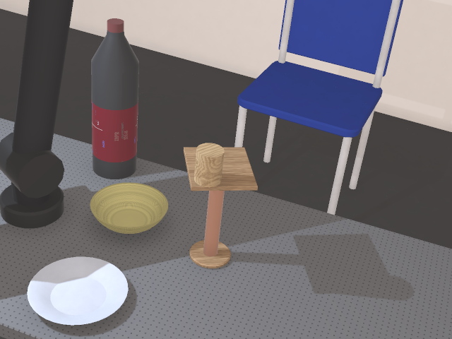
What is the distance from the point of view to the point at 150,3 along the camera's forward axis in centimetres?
363.3

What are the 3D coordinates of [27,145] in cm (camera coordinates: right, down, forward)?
(-33.1, -3.9, 112.5)

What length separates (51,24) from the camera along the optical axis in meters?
1.04

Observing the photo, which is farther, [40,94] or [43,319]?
[40,94]

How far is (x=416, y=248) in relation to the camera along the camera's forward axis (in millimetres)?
1244

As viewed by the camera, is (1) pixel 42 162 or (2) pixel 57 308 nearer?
(2) pixel 57 308

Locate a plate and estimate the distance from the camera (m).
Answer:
(78, 290), 1.063 m

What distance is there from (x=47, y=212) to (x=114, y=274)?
7.32 inches

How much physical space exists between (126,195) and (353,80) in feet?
4.94

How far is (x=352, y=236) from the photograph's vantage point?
125.6cm

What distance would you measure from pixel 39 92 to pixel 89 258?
0.28 m

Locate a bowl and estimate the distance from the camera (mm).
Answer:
(128, 207), 1258 mm

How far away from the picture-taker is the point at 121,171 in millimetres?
1333

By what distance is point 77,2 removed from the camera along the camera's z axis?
3.83 metres

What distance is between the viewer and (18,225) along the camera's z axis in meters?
1.18

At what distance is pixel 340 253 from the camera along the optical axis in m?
1.21

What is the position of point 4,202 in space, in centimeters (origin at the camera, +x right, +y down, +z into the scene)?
(-38.8, 5.8, 118.6)

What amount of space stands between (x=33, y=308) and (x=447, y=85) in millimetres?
2621

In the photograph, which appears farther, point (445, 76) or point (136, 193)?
point (445, 76)
